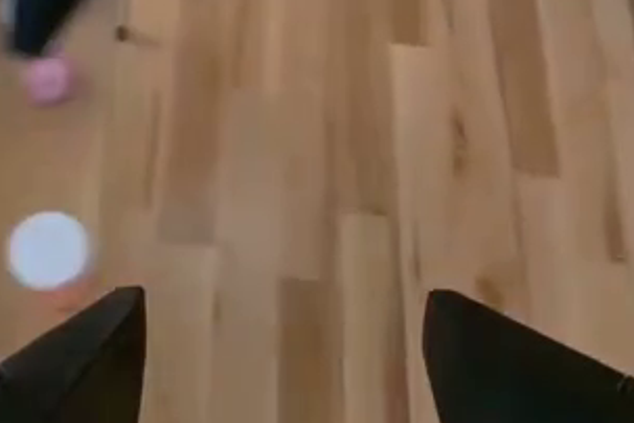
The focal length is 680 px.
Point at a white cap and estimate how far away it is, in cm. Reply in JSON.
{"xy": [49, 239], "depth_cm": 23.1}
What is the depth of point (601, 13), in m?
0.571
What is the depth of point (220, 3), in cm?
51.5
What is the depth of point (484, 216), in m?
0.493
